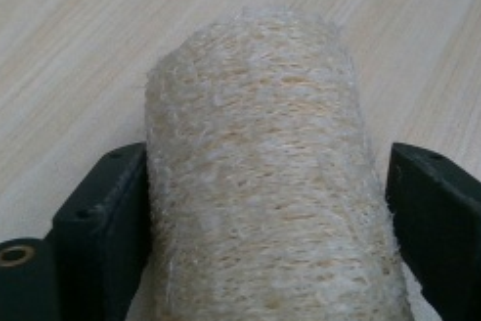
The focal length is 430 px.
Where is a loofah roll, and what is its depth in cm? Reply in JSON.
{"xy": [280, 288], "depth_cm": 5.8}
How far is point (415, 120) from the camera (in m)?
0.132
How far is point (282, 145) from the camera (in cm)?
6.7
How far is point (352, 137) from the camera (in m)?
0.072
